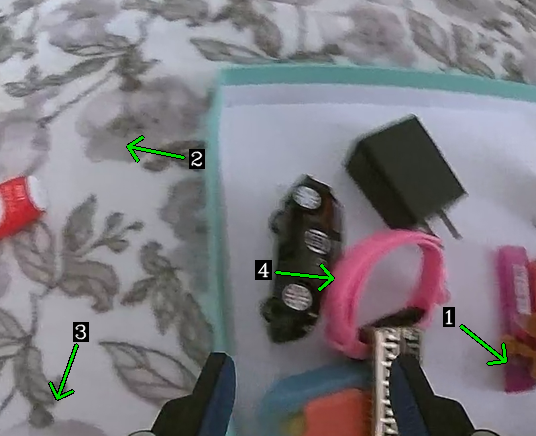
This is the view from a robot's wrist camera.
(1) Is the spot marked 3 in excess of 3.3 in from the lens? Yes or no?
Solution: Yes
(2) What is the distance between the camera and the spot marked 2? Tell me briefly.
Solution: 8.7 in.
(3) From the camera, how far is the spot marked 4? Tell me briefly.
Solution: The spot marked 4 sits about 6.4 in away.
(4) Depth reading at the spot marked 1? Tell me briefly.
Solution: Depth: 6.9 in.
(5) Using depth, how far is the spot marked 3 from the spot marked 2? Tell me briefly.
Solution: Approximately 5.4 in.
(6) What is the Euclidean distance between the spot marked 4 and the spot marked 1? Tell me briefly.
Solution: It's about 4.2 in.
